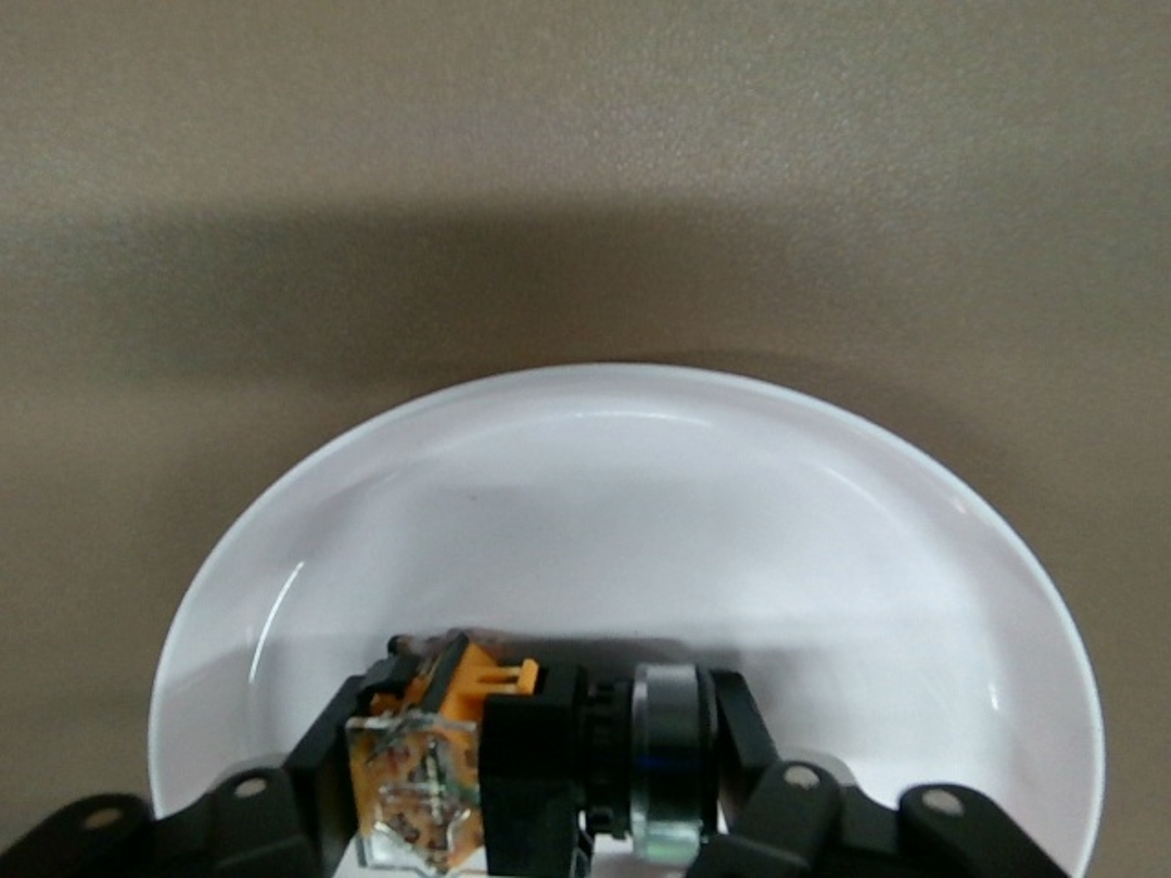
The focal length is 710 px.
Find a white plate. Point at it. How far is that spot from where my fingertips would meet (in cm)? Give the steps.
Where the fingertips would meet: pixel (542, 699), depth: about 16.4 cm
White plate: pixel (725, 520), depth: about 13.7 cm
Ahead = object depth - fingertip depth = 13.7 - 16.4 = -2.7 cm
Right of the fingertips: about 3.7 cm
Down from the fingertips: about -4.5 cm
Straight-line distance = sqrt(ahead^2 + right^2 + down^2) = sqrt((-2.7)^2 + 3.7^2 + (-4.5)^2) = 6.4 cm
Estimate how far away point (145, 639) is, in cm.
15.4
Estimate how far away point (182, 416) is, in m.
0.139
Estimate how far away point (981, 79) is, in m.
0.118
